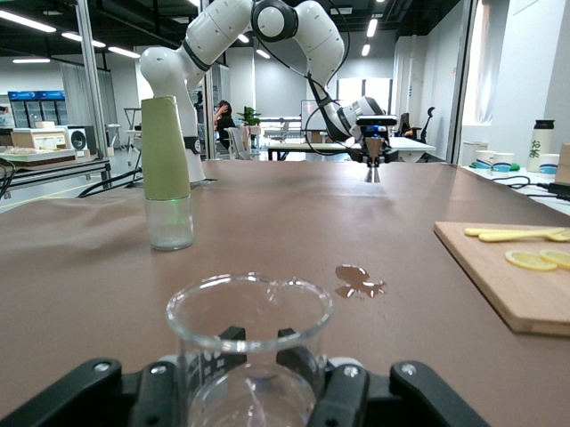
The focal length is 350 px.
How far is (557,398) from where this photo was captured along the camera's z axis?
255 millimetres

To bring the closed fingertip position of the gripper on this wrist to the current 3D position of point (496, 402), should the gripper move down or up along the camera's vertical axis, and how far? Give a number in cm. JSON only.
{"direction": "down", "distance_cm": 7.8}

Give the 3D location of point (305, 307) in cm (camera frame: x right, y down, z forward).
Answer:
(0.8, 3.8, 14.2)

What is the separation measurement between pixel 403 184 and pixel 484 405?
909mm

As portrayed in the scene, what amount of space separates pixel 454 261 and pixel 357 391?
459 millimetres

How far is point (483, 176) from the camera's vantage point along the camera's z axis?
124.9cm

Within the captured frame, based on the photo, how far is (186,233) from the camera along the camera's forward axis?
559 millimetres

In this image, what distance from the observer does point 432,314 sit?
14.44 inches

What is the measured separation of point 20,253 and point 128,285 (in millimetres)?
238

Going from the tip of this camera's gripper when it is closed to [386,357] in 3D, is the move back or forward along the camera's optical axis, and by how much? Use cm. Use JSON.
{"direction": "forward", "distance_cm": 13.6}

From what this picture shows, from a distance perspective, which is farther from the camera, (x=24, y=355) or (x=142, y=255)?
(x=142, y=255)

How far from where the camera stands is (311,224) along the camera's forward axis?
0.680 meters

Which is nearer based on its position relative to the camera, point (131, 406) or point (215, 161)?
point (131, 406)

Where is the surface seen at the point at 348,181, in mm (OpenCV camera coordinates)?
(205, -114, 1152)

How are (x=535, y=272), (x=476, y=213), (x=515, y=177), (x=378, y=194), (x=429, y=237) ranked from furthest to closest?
1. (x=515, y=177)
2. (x=378, y=194)
3. (x=476, y=213)
4. (x=429, y=237)
5. (x=535, y=272)

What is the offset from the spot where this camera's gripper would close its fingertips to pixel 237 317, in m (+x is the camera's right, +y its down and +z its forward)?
(-0.011, -0.015, -0.012)

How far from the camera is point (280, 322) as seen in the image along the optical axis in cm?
14.8

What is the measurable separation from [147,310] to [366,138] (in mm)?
693

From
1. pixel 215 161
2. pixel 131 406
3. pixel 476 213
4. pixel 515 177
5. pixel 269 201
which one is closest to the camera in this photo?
pixel 131 406

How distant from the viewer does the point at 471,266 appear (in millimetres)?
447

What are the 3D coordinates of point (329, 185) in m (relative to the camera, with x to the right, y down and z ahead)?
(0.134, -0.093, 1.081)

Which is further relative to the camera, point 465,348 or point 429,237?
point 429,237

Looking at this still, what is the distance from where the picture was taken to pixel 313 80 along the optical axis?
0.973 meters

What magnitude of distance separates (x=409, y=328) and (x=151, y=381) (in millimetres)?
294

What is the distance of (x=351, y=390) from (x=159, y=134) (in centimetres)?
48.2

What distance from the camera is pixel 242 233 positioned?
630 mm

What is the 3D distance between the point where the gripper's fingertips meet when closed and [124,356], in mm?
203
